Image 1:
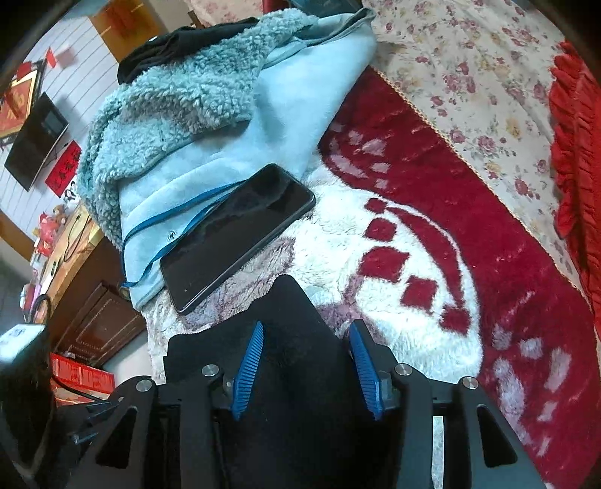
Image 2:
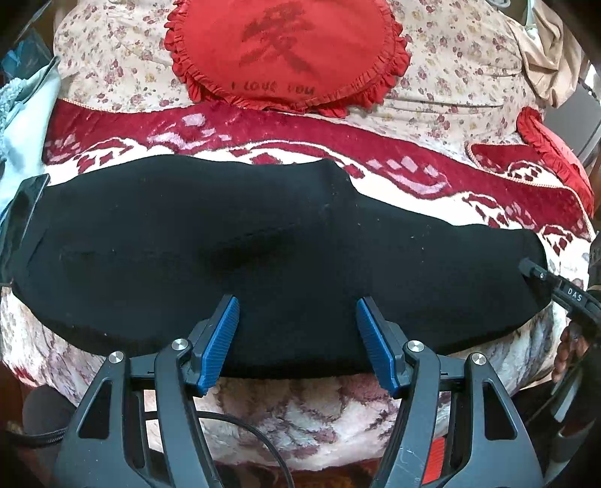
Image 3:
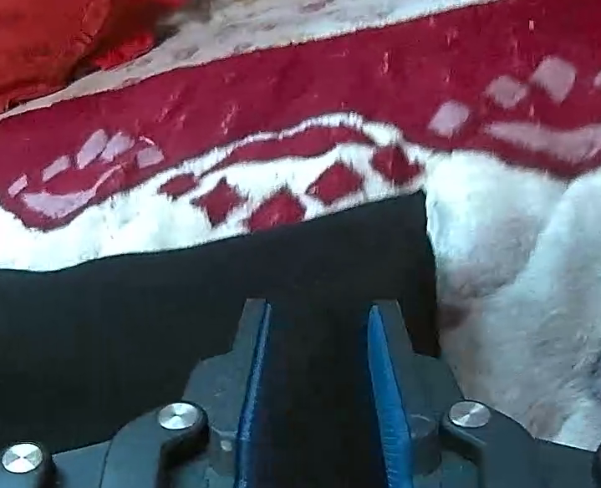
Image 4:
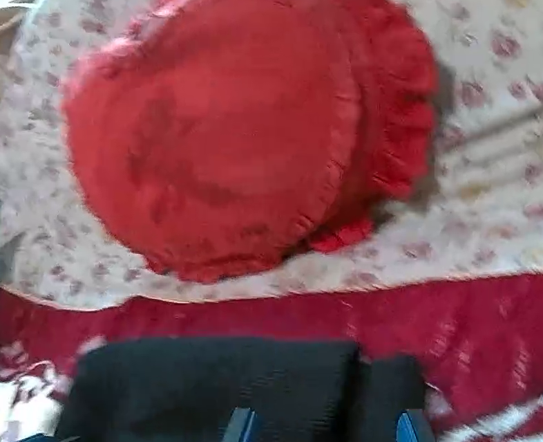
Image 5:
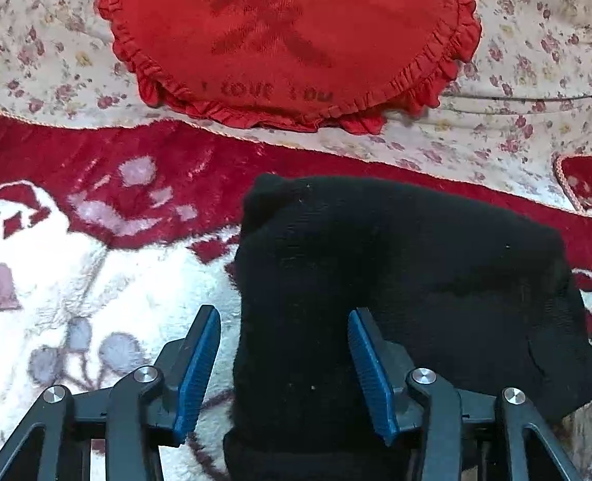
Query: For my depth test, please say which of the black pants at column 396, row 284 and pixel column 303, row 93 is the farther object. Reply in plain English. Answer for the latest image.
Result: Pixel column 303, row 93 is the more distant one.
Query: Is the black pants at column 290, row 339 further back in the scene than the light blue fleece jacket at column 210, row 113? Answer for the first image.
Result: Nope
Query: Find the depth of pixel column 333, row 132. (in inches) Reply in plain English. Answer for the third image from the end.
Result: 9.4 inches from the camera.
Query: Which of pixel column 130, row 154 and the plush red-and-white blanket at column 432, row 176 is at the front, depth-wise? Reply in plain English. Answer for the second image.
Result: Should be pixel column 130, row 154.
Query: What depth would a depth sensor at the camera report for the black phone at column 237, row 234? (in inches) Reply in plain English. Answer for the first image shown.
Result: Looks like 7.8 inches.
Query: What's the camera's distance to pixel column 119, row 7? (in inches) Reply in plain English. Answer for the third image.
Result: Maybe 16.0 inches.
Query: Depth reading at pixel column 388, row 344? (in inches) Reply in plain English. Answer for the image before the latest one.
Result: 8.8 inches.
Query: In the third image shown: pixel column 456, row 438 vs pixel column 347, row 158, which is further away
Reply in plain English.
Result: Pixel column 347, row 158 is deeper.
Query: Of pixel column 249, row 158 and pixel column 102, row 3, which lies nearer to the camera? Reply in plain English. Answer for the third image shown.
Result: The nearer one is pixel column 249, row 158.
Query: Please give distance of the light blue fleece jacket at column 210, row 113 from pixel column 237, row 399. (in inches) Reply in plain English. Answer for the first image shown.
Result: approx 8.8 inches
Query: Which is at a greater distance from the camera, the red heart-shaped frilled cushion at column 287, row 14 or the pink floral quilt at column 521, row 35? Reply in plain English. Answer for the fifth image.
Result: I'd go with the pink floral quilt.
